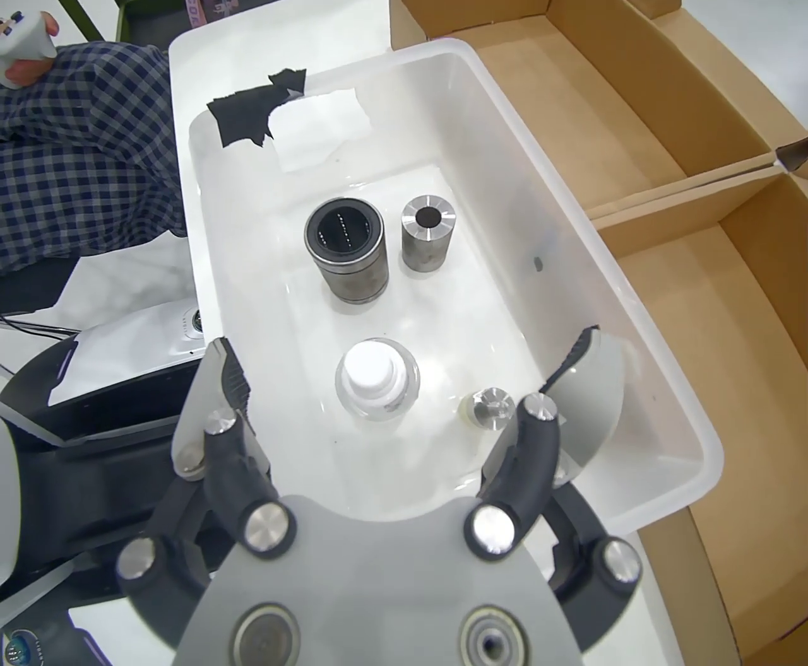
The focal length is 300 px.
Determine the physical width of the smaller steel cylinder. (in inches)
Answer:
1.4
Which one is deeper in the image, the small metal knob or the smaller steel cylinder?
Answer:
smaller steel cylinder
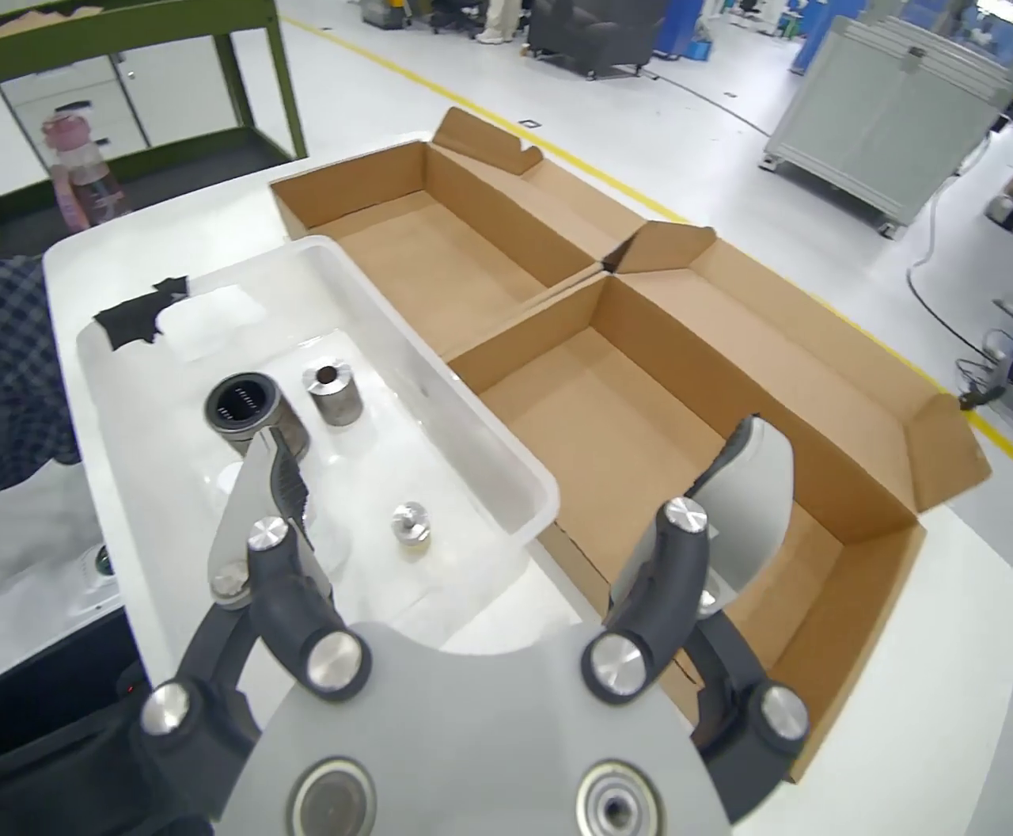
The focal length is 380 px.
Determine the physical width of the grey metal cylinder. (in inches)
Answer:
1.4
